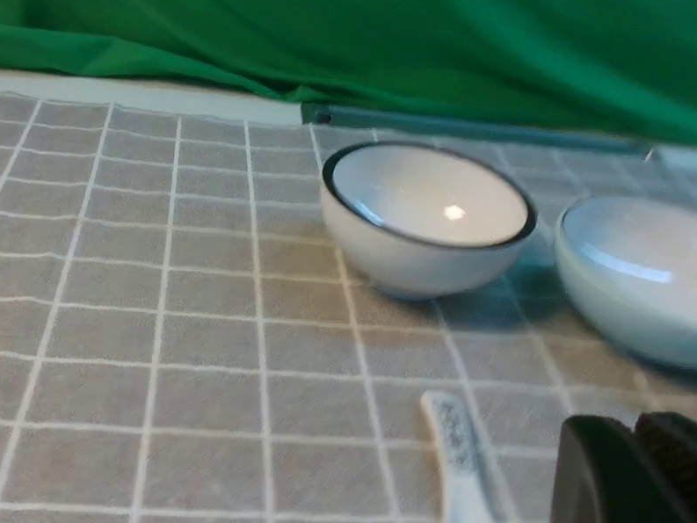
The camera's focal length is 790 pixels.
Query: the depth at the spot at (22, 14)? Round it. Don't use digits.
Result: Twenty-three inches
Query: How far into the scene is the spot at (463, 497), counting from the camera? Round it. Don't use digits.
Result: Twelve inches
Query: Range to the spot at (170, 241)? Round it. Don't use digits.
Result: Seventeen inches
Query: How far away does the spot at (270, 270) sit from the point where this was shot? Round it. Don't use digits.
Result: Seventeen inches
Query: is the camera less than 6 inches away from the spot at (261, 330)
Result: No
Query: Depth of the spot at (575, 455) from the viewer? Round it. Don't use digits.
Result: Four inches
